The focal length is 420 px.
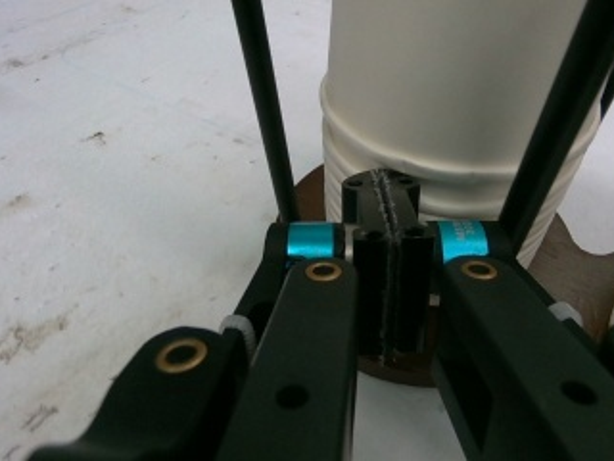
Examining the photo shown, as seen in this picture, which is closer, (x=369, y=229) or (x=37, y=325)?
(x=369, y=229)

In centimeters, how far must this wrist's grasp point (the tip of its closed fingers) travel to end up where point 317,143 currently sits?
10.9

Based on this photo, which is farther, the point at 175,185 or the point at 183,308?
the point at 175,185

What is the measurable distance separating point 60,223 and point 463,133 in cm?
16.8

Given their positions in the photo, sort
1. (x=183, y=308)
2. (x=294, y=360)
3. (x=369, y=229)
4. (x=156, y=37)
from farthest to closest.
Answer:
(x=156, y=37) → (x=183, y=308) → (x=369, y=229) → (x=294, y=360)

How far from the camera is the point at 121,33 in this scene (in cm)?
31.3

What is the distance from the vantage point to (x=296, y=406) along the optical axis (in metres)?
0.045

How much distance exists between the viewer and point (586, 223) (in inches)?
6.24

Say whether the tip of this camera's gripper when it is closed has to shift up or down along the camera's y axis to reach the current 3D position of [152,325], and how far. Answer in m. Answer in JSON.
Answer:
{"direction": "down", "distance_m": 0.026}

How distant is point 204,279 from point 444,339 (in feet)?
0.349

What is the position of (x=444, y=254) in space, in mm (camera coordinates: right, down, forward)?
(24, 4, 70)

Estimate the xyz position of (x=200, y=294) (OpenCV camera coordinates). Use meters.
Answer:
(-0.037, 0.023, 0.152)

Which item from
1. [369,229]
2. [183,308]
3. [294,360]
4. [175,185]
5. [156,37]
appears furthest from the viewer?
[156,37]

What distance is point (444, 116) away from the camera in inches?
3.35

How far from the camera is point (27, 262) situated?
169 mm

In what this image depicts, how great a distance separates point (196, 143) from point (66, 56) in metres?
0.149

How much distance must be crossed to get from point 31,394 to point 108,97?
177 mm

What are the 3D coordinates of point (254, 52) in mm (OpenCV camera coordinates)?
(-12, -42, 99)

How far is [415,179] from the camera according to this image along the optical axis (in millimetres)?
87

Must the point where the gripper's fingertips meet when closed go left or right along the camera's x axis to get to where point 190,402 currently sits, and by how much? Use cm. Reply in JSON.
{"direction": "left", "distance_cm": 3.1}

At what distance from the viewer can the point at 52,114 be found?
0.794 ft

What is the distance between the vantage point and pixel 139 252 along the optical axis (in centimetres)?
16.8

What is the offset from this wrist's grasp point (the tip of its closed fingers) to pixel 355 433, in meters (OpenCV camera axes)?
(-0.005, 0.050, 0.004)

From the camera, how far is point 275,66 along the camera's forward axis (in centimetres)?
26.5
